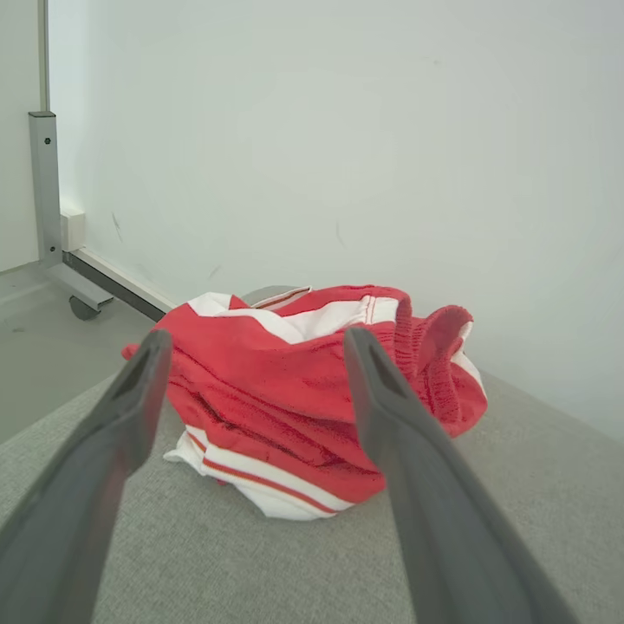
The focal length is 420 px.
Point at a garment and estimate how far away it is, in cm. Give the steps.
Location: (257, 382)
Opposite edges: (317, 291), (329, 516)
Span in pixels = √((329 − 317)² + (516 − 291)²) = 225 px
Real span ≈ 13.6 cm
Distance from the camera = focal length × real span ÷ span in pixels = 420 × 13.6 ÷ 225 = 25.4 cm
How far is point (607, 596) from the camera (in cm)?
24.7
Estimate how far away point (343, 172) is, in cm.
59.4
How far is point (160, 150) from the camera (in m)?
0.746
